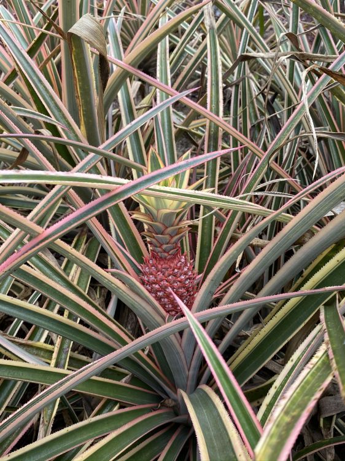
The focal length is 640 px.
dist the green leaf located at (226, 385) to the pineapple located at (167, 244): 26.6 centimetres
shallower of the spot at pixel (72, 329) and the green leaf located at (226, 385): The green leaf located at (226, 385)
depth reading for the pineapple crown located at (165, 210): 86.5 centimetres
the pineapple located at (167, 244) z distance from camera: 92.0 centimetres
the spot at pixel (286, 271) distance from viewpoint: 91.1 centimetres
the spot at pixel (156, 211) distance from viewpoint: 88.0 centimetres
